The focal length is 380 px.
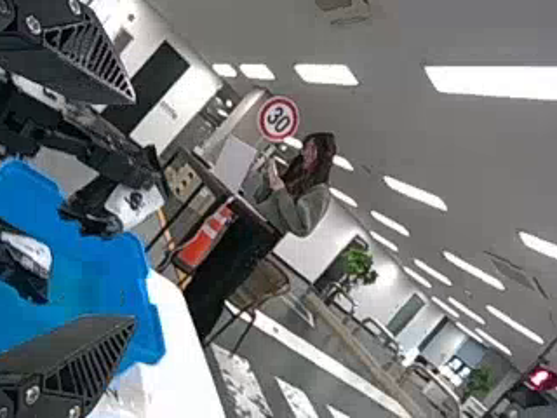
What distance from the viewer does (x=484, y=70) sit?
100.46 inches

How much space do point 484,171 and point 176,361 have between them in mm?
3890

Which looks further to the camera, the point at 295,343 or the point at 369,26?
the point at 295,343

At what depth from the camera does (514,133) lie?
9.636ft

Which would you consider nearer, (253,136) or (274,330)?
(274,330)

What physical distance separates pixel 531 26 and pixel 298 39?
2657 mm

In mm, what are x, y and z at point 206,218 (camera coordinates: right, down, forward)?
(-341, 45, 1775)

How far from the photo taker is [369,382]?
5870mm

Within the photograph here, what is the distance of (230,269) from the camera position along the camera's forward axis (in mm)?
2061

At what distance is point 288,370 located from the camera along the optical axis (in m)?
3.486

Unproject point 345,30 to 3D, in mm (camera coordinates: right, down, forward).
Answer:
(610, -1633, 3445)

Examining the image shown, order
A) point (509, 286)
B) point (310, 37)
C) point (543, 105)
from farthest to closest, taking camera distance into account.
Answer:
point (509, 286) → point (310, 37) → point (543, 105)

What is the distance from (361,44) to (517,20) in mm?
1536

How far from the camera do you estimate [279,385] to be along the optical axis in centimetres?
301.1

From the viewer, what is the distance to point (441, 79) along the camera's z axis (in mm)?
2978

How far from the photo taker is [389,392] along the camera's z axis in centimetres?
628.7

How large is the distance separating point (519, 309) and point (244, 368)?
5.991 meters

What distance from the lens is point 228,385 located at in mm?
2386

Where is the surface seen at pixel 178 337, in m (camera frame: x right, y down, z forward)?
(-0.175, 0.223, 0.655)

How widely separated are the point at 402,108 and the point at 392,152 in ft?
4.209

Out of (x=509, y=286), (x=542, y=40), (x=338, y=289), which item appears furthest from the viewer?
(x=338, y=289)

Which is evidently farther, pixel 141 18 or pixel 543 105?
pixel 141 18

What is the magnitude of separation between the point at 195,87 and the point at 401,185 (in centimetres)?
488.8
